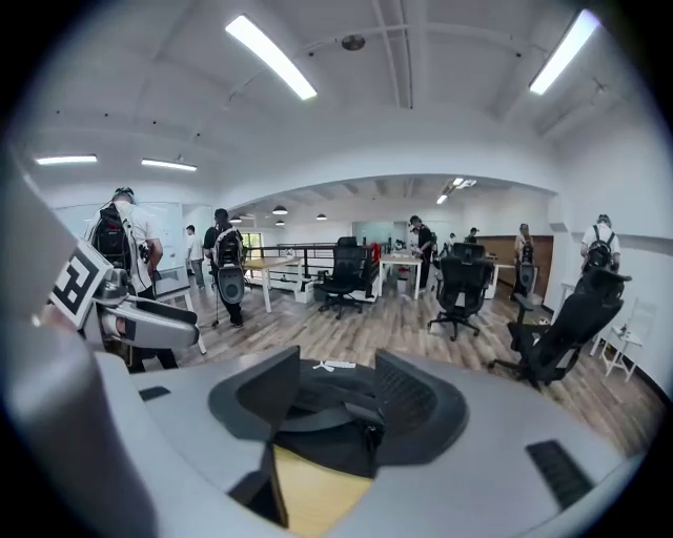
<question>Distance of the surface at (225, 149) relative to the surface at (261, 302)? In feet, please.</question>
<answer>13.1 feet</answer>
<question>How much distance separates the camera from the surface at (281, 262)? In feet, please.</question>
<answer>8.4 feet</answer>
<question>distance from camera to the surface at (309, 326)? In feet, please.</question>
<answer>6.7 feet</answer>
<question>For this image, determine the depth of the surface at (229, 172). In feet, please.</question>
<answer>11.3 feet</answer>
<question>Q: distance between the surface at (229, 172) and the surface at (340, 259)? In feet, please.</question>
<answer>13.3 feet</answer>
